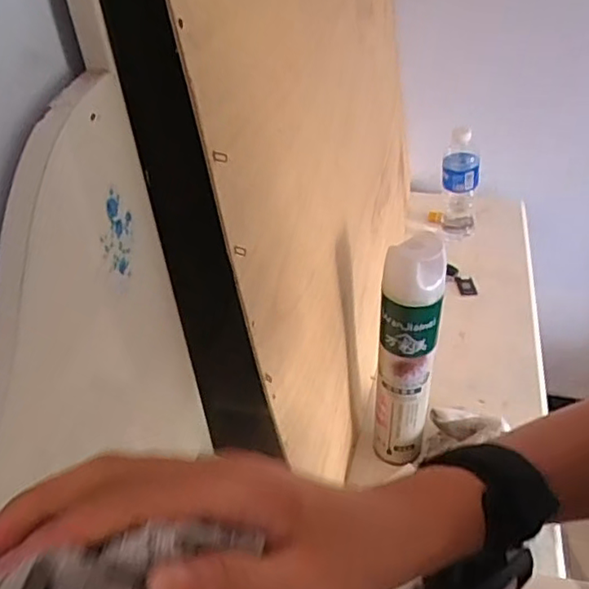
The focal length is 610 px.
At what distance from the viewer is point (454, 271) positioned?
112.8 cm

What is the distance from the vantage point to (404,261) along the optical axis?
0.611 m

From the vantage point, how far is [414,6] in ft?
3.237

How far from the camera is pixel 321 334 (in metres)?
0.616

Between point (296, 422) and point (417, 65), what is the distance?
83.6 centimetres

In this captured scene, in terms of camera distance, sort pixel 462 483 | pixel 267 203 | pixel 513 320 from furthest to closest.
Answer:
pixel 513 320, pixel 267 203, pixel 462 483

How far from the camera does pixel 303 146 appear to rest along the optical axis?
0.508 m

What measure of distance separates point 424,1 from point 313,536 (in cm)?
93.3

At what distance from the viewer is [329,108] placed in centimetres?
58.7

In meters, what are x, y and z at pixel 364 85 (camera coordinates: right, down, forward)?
(0.089, -0.267, 0.781)

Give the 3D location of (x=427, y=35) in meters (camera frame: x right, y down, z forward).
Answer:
(0.225, -0.439, 1.037)

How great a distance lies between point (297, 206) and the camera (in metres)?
0.511

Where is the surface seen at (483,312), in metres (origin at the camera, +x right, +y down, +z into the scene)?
(0.325, 0.030, 1.053)

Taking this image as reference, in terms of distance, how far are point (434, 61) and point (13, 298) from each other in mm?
973

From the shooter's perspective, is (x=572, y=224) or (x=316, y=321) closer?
(x=316, y=321)

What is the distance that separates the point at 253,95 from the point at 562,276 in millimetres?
1325

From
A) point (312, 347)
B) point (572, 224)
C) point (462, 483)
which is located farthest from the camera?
point (572, 224)

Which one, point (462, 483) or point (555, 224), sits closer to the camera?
point (462, 483)

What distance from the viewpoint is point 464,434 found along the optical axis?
784 mm

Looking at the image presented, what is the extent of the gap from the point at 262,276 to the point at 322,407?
0.233 m

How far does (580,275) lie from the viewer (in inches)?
59.13

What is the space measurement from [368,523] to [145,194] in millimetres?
248

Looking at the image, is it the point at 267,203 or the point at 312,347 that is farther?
the point at 312,347
